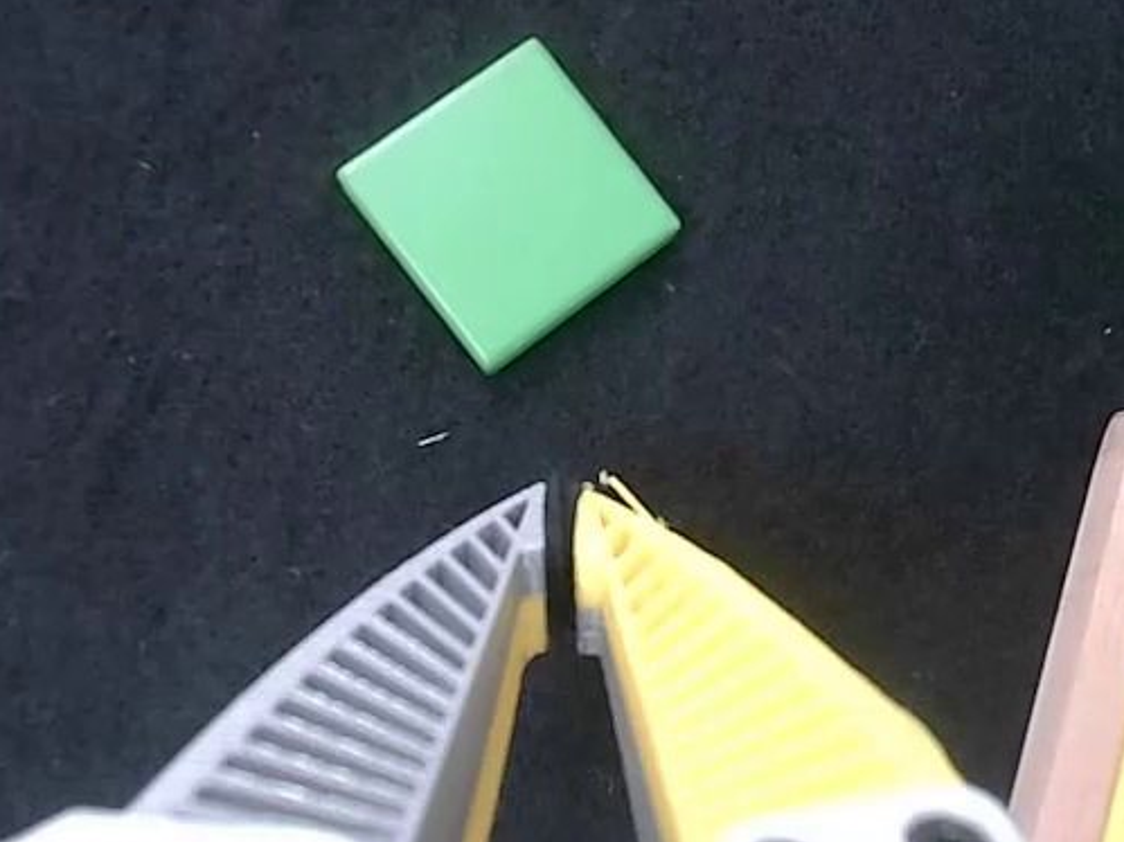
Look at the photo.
Can you tell how far the green square near (x=507, y=208) is from the camera? (in inches) Format: JSON
Answer: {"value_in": 5.7}
will need to grip the green square near (x=507, y=208), how wide is it
(in inches) Format: JSON
Answer: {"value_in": 1.4}
